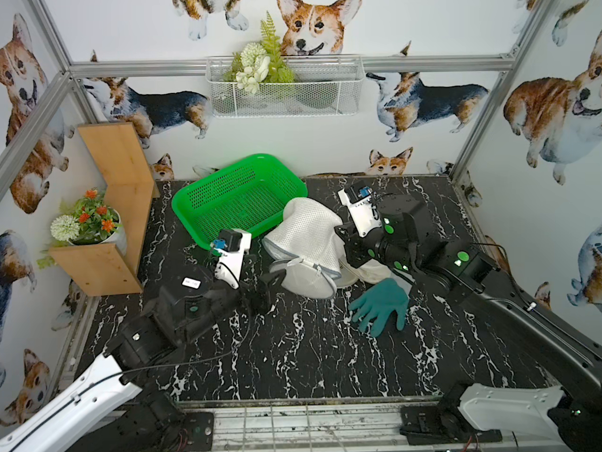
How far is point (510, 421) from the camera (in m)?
0.557
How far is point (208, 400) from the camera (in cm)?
79.6
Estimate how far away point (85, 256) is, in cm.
81.9
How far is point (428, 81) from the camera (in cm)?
102.5
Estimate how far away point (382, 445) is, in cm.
74.5
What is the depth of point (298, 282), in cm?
78.7
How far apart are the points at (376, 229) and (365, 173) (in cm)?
70.1
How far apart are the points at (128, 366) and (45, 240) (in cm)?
52.2
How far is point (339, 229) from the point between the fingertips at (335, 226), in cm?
2.5
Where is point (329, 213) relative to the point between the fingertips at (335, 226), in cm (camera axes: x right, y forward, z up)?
-1.6, -1.6, 2.8
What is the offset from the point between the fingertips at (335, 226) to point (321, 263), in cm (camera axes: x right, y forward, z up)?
-2.7, 1.7, -7.8
